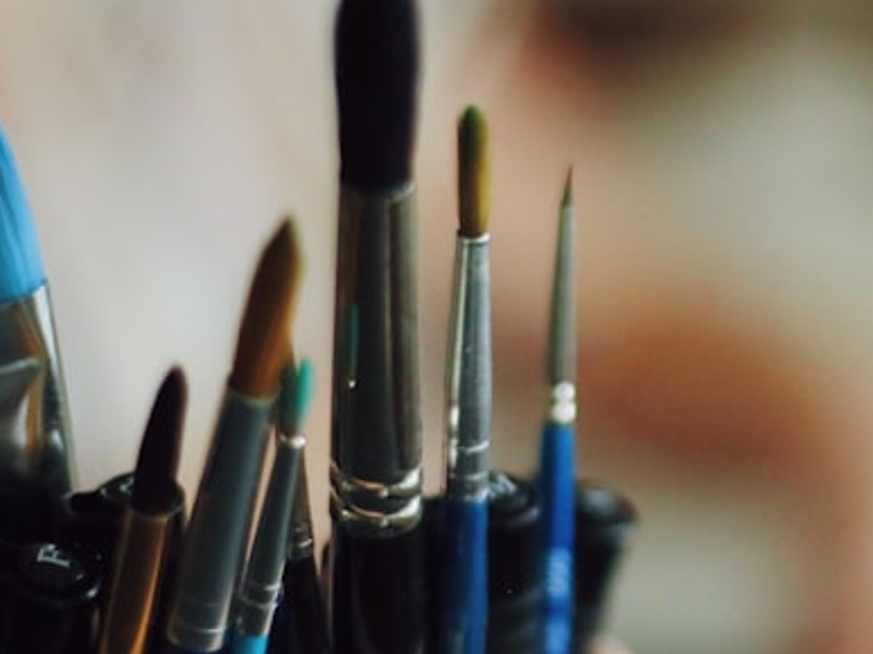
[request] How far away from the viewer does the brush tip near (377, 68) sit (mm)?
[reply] 268
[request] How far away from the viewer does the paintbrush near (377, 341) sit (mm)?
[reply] 273
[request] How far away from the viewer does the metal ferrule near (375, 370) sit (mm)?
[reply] 273
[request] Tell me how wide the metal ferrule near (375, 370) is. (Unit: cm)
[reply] 0.7
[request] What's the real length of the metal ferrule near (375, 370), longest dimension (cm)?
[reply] 3.3
